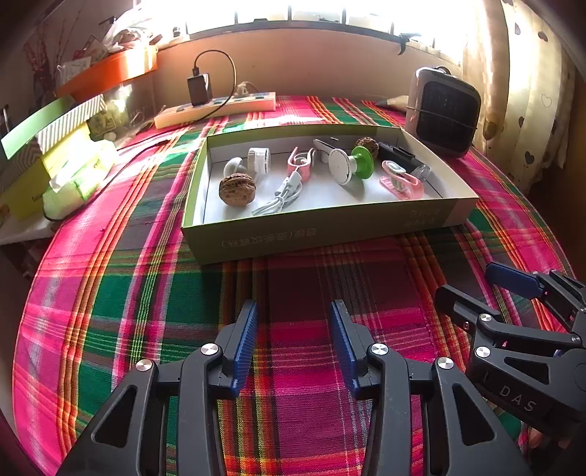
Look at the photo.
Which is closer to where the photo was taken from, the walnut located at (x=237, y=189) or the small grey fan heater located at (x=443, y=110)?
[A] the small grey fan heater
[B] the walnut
B
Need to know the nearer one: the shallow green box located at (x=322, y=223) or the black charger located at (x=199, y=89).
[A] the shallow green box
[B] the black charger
A
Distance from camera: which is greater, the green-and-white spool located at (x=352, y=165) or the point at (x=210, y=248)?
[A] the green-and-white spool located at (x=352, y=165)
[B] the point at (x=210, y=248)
A
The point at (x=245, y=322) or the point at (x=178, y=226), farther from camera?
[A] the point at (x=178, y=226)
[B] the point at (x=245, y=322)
A
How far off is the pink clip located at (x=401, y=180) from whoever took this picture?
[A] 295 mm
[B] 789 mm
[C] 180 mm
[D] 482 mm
C
